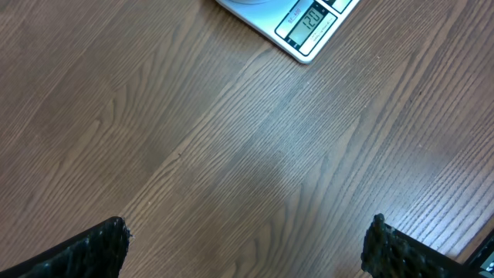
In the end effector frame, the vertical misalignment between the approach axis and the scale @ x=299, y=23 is 2.5 inches up.
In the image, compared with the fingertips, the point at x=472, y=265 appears lower.
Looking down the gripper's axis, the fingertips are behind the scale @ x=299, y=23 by 11.5 inches.
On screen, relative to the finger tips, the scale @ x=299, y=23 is higher.
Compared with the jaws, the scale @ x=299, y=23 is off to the right.
